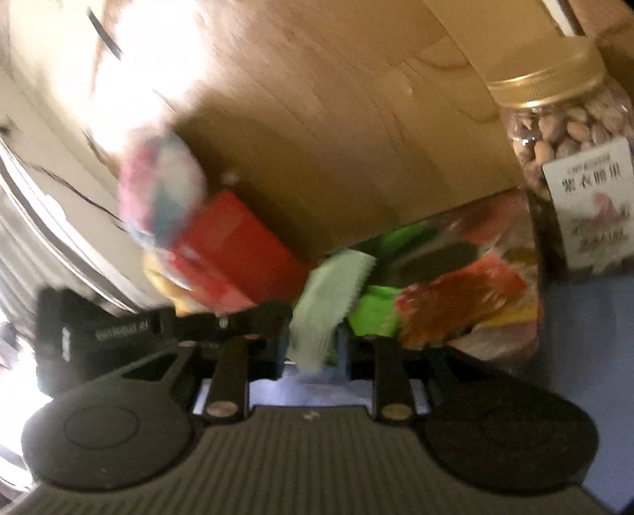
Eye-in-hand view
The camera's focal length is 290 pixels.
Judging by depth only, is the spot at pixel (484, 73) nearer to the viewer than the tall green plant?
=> tall green plant not found
Do you have the red box in sight?
=> yes
Range to the spot at pixel (100, 182)?
=> roughly 639 millimeters
Is there a blurred pink-white packet in this image?
=> yes
Determine the distance from the spot at pixel (452, 381) to the spot at pixel (391, 124).
=> roughly 244 millimeters
